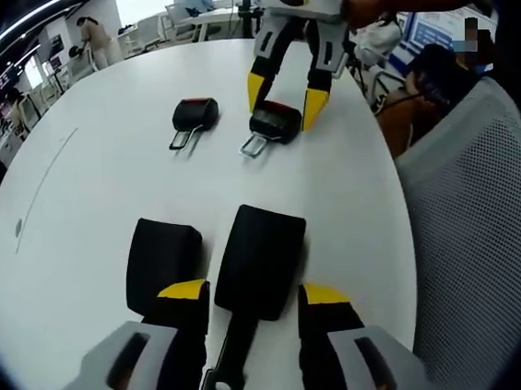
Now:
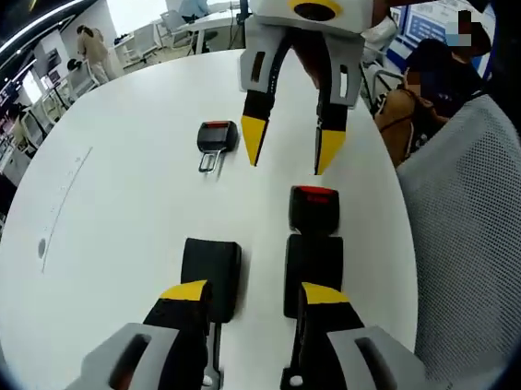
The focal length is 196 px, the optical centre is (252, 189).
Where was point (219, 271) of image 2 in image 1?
[169, 256]
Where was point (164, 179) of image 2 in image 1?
[136, 157]
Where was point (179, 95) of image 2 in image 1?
[167, 78]
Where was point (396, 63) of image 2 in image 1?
[397, 68]
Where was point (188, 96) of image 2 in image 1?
[175, 78]
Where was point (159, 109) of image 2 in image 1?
[145, 90]
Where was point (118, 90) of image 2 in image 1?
[112, 75]
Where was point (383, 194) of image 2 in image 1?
[377, 184]
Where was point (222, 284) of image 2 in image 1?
[176, 271]
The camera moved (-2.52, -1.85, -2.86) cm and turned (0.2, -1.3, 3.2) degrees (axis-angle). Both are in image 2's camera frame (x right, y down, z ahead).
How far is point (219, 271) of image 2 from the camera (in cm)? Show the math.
Match in image 1: (169, 256)
Lens distortion: too large to triangulate
Estimated depth ~ 15.5 cm
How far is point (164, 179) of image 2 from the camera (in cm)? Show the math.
Match in image 1: (136, 157)
Lens distortion: too large to triangulate
Estimated depth ~ 24.5 cm
